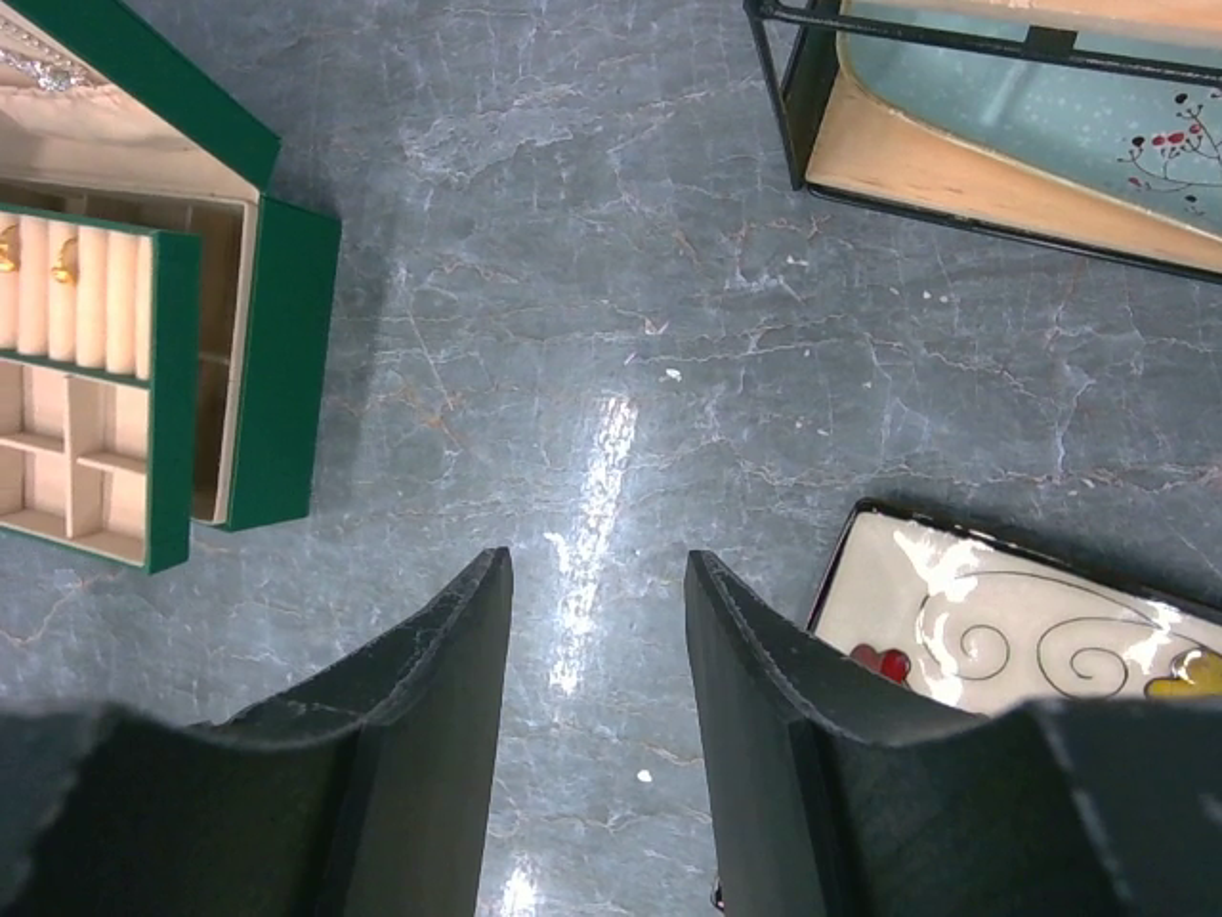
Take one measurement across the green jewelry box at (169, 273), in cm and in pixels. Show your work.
Actual span ≈ 22.7 cm
Endpoints: (169, 46), (169, 566)
Apparent span = 566 - 46 = 520 px
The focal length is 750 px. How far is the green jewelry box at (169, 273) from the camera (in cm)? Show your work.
Depth = focal length · actual span / apparent span = 750 · 22.7 / 520 = 32.7 cm
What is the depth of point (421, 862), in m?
0.075
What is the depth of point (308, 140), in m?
0.420
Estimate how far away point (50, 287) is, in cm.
33.3
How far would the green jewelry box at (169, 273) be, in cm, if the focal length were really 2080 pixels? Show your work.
Depth = focal length · actual span / apparent span = 2080 · 22.7 / 520 = 90.8 cm
